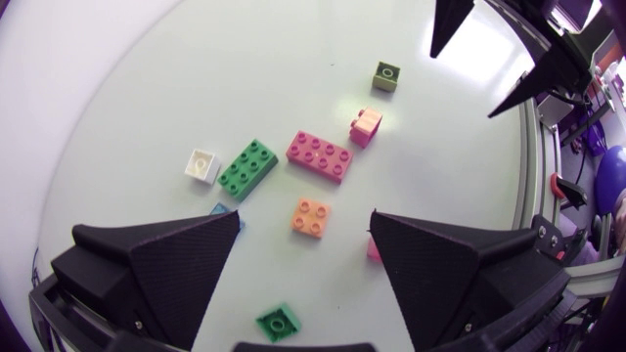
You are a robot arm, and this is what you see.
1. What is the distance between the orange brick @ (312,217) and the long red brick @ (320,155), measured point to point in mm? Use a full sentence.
distance from the orange brick @ (312,217) to the long red brick @ (320,155) is roughly 62 millimetres
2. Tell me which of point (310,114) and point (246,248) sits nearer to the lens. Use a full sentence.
Looking at point (310,114) and point (246,248), the camera sits closer to point (246,248).
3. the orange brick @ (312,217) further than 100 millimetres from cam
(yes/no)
Yes
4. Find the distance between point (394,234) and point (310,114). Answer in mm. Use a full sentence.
Point (310,114) lies at a distance from point (394,234) of about 199 millimetres.
